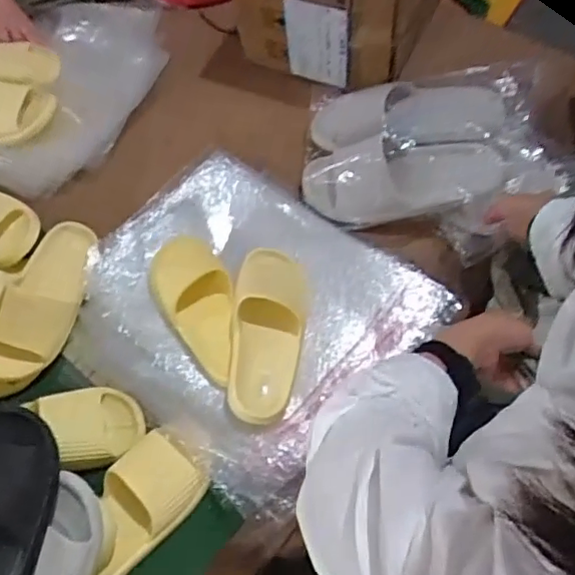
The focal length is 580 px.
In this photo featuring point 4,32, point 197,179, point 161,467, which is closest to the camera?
point 161,467

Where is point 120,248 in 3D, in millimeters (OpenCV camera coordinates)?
(-244, -56, 846)

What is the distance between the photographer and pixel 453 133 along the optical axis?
0.82 meters

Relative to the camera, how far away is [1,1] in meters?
1.00

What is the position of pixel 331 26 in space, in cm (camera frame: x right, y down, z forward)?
(6.6, -39.5, 87.7)

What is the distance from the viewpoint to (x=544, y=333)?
2.089 ft

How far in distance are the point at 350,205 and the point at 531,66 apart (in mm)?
317

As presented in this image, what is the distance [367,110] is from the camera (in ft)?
2.90

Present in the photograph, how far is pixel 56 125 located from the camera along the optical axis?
0.97 meters

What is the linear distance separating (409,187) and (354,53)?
260mm

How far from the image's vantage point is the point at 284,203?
879 mm

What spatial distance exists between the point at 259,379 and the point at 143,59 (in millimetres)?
598

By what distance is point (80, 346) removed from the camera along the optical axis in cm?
80.6

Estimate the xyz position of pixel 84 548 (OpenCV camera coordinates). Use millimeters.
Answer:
(-231, 297, 659)

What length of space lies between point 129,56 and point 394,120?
0.46 metres

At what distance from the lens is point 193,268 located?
2.691 ft

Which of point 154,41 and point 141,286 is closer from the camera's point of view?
point 141,286

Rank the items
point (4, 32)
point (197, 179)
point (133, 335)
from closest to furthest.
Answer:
1. point (133, 335)
2. point (197, 179)
3. point (4, 32)

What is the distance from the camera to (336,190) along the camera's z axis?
0.85 metres

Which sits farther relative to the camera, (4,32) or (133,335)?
(4,32)

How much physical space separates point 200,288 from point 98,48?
1.738 feet

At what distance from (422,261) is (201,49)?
56.8 cm
